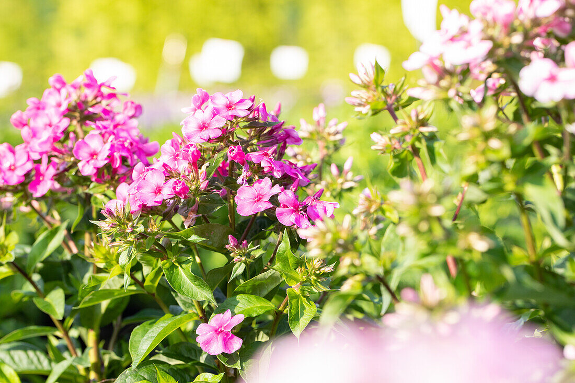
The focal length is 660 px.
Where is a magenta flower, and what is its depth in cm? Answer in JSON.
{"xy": [255, 196], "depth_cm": 39.8}
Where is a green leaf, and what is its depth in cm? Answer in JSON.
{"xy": [154, 335], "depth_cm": 41.7}
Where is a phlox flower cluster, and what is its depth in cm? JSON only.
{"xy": [226, 161], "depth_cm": 43.9}
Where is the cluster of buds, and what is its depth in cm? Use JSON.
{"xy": [377, 91], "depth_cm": 41.5}
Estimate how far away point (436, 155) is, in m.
0.439
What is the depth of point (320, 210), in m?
0.406
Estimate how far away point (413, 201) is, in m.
0.306
